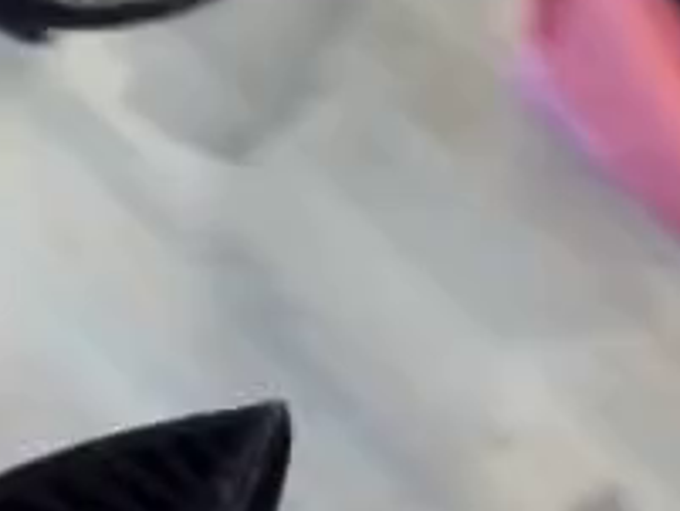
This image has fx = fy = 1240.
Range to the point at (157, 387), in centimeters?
Somewhere near 53.7 cm.
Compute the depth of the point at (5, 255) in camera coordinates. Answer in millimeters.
About 566 mm.
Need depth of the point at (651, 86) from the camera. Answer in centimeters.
The camera is 41.7 cm from the point at (651, 86).
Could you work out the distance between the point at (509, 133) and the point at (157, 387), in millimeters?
Estimated: 181 mm.
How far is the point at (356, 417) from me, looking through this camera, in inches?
I'd estimate 20.0 in.
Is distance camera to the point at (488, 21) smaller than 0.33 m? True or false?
False
